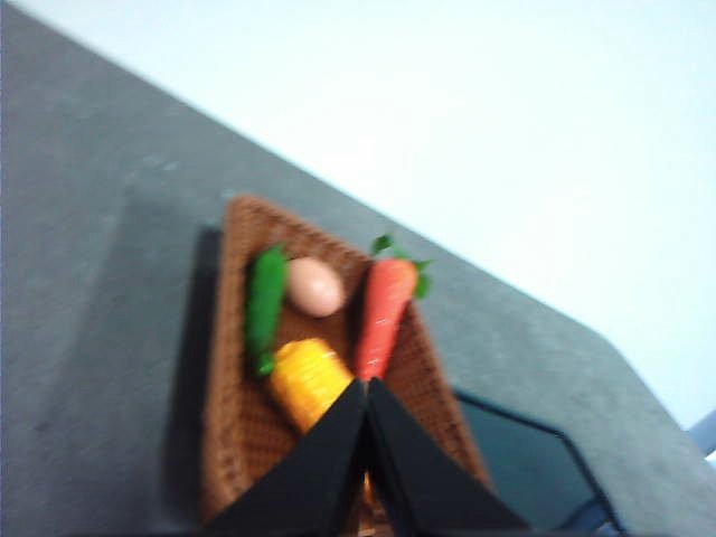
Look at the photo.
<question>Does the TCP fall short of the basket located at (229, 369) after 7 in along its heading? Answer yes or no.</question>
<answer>No</answer>
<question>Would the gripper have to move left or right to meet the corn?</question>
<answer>Left</answer>
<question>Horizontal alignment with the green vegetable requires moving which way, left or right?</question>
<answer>Left</answer>
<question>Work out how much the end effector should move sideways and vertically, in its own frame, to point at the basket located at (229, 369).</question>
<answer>Left: 2.9 in, down: 2.8 in</answer>
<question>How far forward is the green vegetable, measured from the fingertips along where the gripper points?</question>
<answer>9.9 in</answer>
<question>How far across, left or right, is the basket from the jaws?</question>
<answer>Left: 2.9 in</answer>
